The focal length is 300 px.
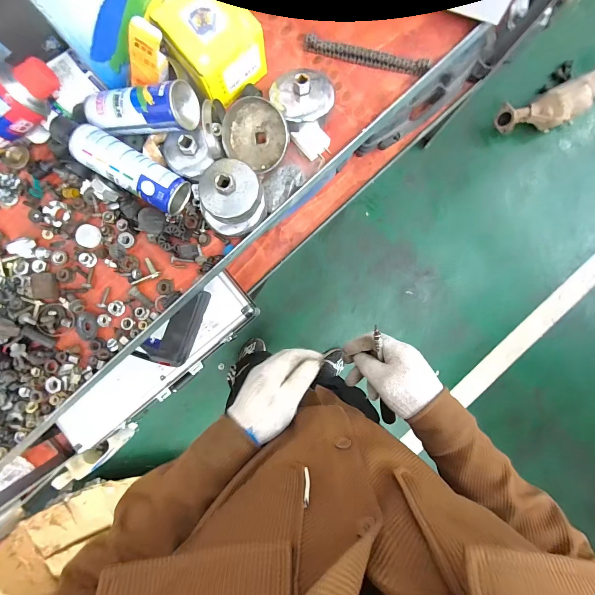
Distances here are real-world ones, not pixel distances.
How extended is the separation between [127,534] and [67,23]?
1.787ft

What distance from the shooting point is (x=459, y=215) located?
4.662 ft

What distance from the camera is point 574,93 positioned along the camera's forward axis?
1275 mm

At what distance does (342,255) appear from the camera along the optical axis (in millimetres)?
1441

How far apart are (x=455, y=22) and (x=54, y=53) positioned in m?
0.578

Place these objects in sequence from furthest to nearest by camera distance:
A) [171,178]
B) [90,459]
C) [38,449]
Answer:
[90,459]
[38,449]
[171,178]

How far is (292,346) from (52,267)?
3.692ft

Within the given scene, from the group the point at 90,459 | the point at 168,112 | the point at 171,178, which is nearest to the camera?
the point at 168,112

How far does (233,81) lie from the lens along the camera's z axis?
42.3cm

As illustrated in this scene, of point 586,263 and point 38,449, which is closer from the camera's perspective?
point 38,449

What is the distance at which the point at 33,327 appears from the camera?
0.432 meters

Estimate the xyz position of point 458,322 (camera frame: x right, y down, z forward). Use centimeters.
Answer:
(75.0, 11.7, 141.9)

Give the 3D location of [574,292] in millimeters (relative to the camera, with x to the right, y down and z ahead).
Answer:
(1289, -21, 1416)

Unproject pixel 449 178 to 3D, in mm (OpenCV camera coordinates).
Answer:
(748, -584, 1492)

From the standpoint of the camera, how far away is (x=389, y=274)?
4.680ft

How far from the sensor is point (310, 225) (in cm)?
99.3

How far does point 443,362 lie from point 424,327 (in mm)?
180

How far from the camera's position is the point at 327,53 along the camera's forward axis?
0.456 metres

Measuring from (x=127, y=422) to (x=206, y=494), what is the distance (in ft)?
2.160

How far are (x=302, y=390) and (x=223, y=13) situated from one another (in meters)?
0.485

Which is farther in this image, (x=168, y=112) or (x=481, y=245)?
(x=481, y=245)

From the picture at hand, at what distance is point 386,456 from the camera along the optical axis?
0.316m

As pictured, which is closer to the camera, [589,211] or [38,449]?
[38,449]
